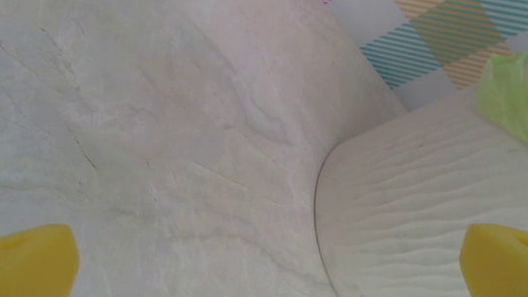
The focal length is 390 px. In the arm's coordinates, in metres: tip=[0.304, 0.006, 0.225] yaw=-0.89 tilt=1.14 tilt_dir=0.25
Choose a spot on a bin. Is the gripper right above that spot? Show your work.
Bin: at (428, 206)
Where the gripper would land: (35, 288)
Gap right in the picture ≈ 0.228 m
Gap up in the picture ≈ 0.060 m
Picture right, in the arm's axes = (cos(yaw), sin(yaw)) = (cos(-0.89), sin(-0.89)) = (0.629, -0.777)
Picture up, in the arm's axes = (-sin(yaw), cos(yaw)) = (0.777, 0.629)
Move = gap right × picture right + gap up × picture up = 0.228 × (0.629, -0.777) + 0.060 × (0.777, 0.629) = (0.190, -0.139) m
Target = tip + move = (0.304, 0.006) + (0.190, -0.139) = (0.494, -0.133) m
Length of the move = √(0.190² + (-0.139)²) = 0.235 m
Lined up (within 0.02 m)? 0.235 ≥ 0.02, so no
